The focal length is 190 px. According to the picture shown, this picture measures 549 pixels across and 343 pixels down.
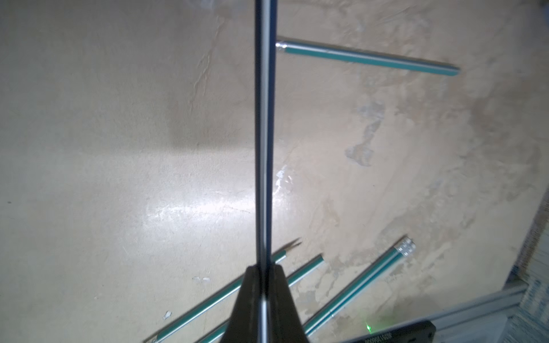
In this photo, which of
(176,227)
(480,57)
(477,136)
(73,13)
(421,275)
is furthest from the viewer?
(421,275)

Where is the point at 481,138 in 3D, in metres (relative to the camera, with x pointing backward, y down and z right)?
(-0.210, -0.030, 0.234)

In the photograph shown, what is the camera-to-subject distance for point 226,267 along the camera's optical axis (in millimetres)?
181

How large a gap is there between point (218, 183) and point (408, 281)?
0.923ft

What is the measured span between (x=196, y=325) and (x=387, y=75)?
0.927ft

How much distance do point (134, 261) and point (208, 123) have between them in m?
0.124

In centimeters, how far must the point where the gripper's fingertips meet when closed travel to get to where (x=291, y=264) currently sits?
11.5

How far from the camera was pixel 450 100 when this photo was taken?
185 mm

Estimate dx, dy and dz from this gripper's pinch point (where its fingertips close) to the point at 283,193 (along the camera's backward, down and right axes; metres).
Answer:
(-0.076, -0.029, 0.013)

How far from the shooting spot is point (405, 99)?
0.173 metres

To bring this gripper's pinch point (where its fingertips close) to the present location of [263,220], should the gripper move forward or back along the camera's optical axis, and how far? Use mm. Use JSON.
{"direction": "back", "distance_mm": 26}

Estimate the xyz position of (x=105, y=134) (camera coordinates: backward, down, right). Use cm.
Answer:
(-12.7, -2.0, -10.8)

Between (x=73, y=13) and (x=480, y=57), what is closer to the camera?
(x=73, y=13)

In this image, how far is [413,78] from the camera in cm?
16.8

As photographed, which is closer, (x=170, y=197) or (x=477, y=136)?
(x=170, y=197)

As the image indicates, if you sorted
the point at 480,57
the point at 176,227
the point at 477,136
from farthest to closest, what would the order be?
the point at 477,136 → the point at 480,57 → the point at 176,227

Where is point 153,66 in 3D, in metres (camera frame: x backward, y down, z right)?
(-0.123, -0.060, -0.073)

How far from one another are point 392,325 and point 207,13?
408mm

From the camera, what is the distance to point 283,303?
0.071 m

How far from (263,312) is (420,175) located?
8.55 inches

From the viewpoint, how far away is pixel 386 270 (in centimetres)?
23.3

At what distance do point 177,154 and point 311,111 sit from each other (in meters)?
0.108

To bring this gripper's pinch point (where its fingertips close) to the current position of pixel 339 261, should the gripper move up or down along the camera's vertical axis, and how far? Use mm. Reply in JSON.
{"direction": "down", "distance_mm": 47}

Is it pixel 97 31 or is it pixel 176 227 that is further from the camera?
pixel 176 227

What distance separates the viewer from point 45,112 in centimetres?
11.7

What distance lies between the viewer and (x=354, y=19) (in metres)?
0.142

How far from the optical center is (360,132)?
0.564 feet
